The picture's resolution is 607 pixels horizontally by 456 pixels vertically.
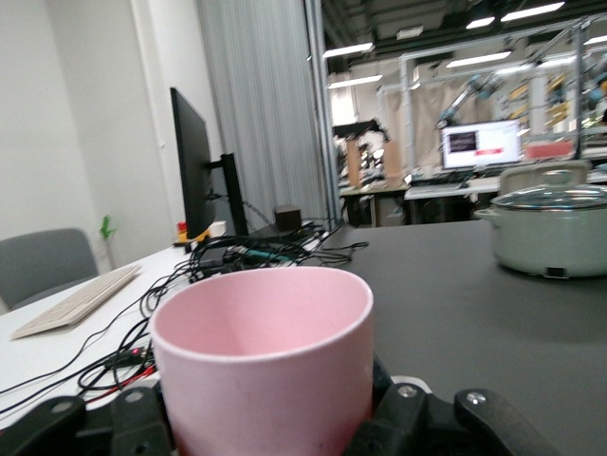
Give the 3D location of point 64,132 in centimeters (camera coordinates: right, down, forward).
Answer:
(-154.9, -63.4, 232.5)

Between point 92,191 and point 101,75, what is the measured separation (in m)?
0.75

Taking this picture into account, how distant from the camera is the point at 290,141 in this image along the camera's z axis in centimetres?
259.1

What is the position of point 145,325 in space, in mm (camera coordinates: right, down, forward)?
(-319, 185, 723)

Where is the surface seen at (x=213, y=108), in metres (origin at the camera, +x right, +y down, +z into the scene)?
(-0.686, -0.910, 2.710)

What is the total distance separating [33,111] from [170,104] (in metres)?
0.79

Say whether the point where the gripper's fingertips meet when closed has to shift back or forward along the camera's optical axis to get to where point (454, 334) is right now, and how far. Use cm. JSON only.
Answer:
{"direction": "forward", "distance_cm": 37.4}

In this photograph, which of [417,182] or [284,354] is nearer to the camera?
[284,354]

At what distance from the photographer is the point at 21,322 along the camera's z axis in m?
0.86

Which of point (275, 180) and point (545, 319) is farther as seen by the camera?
point (275, 180)

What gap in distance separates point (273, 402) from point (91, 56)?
110.44 inches

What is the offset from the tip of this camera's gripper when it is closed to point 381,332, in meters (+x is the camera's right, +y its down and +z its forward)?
(0.128, 0.095, 0.408)

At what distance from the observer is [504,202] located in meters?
0.75

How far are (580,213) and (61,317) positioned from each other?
3.400 ft

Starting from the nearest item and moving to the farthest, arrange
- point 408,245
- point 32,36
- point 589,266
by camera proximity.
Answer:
point 589,266 < point 408,245 < point 32,36

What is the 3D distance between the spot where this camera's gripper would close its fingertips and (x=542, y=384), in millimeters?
380

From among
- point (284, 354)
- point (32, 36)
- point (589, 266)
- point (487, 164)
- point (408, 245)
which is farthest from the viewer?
point (487, 164)

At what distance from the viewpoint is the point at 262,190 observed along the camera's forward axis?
273.4 cm

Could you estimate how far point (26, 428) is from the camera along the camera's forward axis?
97mm

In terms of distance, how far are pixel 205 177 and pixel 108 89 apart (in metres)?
1.77

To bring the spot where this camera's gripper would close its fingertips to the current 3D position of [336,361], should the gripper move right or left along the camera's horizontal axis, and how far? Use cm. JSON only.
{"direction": "right", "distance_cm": 1.8}

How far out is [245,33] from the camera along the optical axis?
254.3 centimetres

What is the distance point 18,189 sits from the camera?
2.04m

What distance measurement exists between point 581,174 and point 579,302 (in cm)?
164.9

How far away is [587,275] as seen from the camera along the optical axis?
665 millimetres

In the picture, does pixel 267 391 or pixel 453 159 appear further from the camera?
pixel 453 159

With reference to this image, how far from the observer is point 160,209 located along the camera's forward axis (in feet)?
7.68
